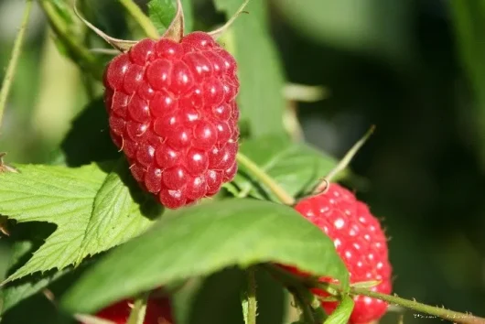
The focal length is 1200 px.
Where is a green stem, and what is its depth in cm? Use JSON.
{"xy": [265, 179], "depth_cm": 19.1}
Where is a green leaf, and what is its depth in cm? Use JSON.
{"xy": [207, 251], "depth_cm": 13.8}
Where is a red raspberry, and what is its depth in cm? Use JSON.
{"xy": [176, 116], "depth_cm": 16.7}
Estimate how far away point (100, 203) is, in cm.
17.3
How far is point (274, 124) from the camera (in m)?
0.245
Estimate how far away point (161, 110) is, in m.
0.167
